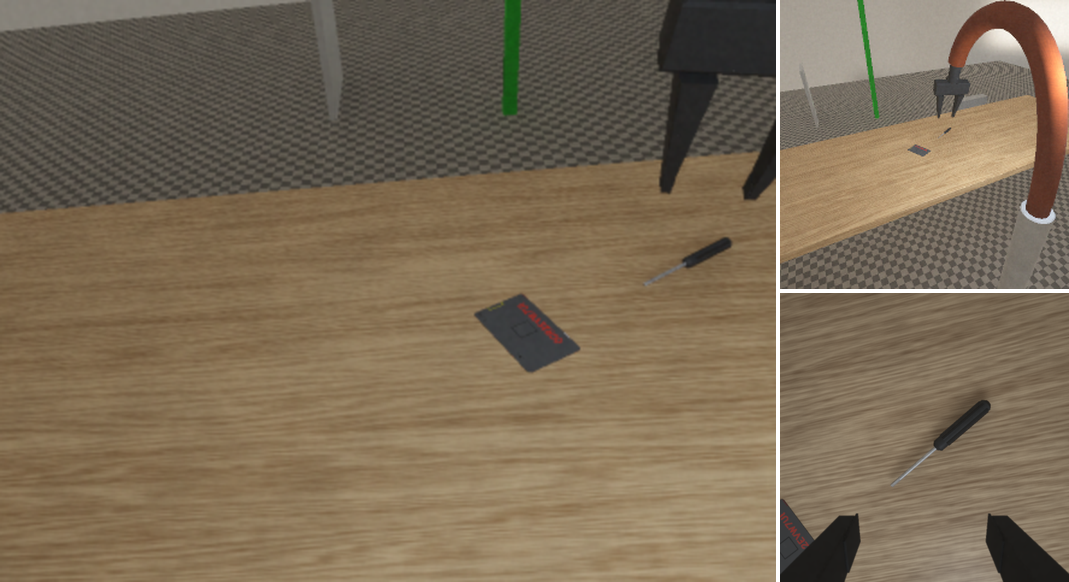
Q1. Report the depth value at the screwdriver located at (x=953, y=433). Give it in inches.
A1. 7.2

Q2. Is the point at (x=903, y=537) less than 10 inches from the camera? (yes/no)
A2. Yes.

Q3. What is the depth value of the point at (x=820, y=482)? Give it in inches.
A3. 8.0

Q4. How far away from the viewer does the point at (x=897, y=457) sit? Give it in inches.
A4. 7.8

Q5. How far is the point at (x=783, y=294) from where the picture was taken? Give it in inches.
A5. 7.8

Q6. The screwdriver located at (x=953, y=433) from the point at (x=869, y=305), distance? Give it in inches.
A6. 5.5

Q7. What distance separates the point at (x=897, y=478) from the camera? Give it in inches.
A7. 7.8

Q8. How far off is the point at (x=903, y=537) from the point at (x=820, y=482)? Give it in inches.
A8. 3.7

